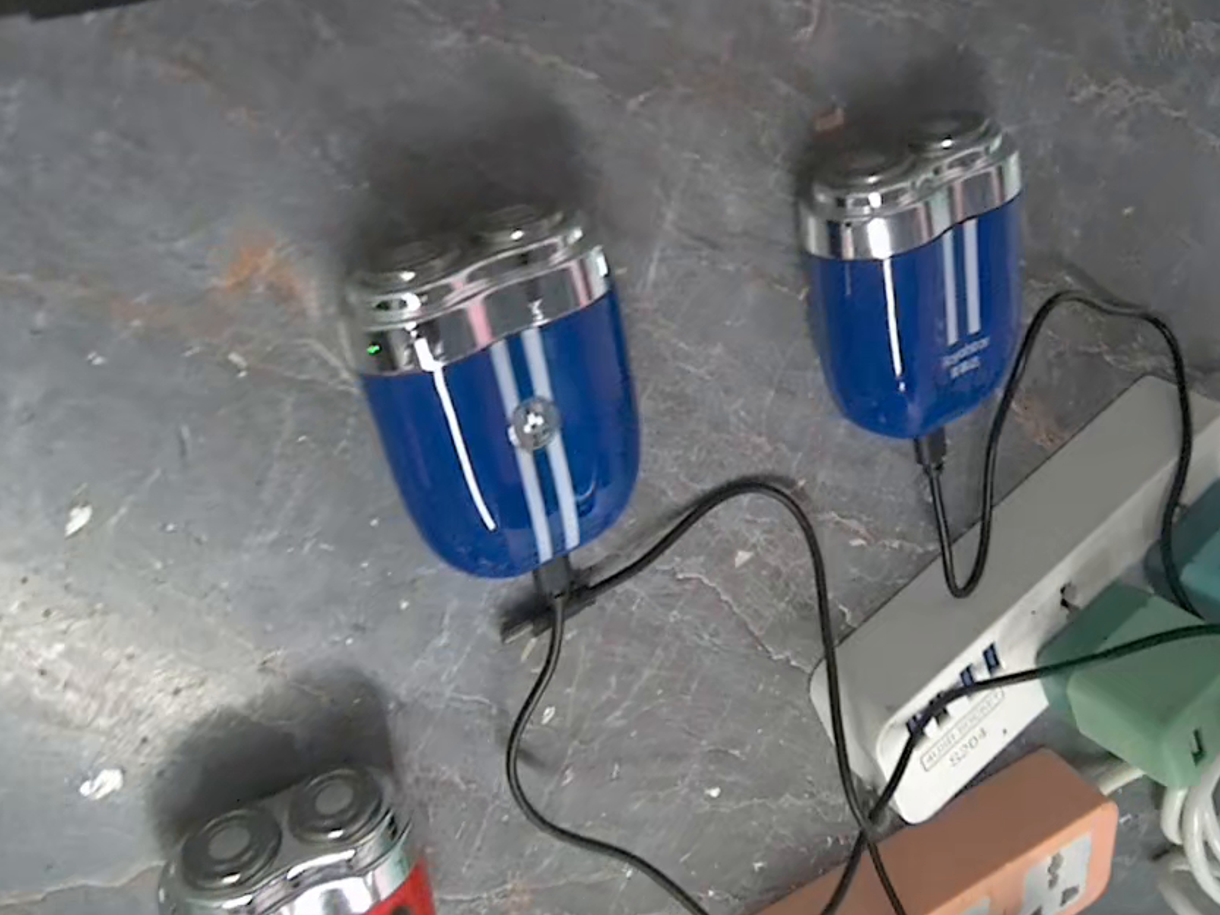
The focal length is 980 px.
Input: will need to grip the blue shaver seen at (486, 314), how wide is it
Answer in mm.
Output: 52 mm
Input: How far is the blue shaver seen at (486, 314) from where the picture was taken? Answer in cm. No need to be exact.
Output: 19 cm
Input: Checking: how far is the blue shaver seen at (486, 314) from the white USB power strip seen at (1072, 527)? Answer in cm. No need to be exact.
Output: 21 cm
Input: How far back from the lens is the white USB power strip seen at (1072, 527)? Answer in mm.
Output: 301 mm
